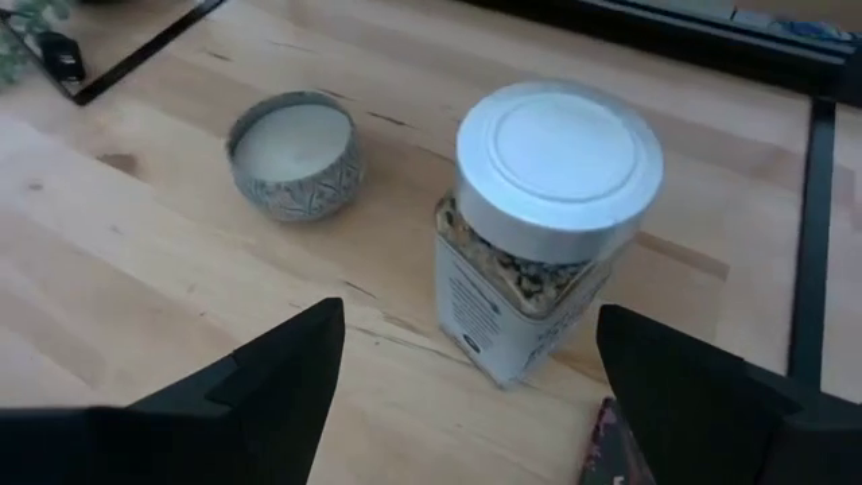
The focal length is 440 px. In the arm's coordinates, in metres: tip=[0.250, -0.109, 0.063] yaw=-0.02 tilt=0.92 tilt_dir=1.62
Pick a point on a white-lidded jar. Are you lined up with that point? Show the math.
White-lidded jar: pixel (560, 163)
Going straight down, the gripper lands at: (476, 390)
Gap right in the image ≈ 0.019 m
Gap up in the image ≈ 0.020 m
Image right, in the arm's axes = (cos(yaw), sin(yaw)) = (cos(-0.02), sin(-0.02)) = (1.000, -0.020)
Image up, in the arm's axes = (-sin(yaw), cos(yaw)) = (0.020, 1.000)
Move = gap right · image right + gap up · image up = 0.019 · (1.000, -0.020) + 0.020 · (0.020, 1.000) = (0.019, 0.020) m
New position = tip + move = (0.250, -0.109) + (0.019, 0.020) = (0.269, -0.089) m
Length of the move = √(0.019² + 0.020²) = 0.028 m
Lined up (within 0.02 m)? 0.028 ≥ 0.02, so no
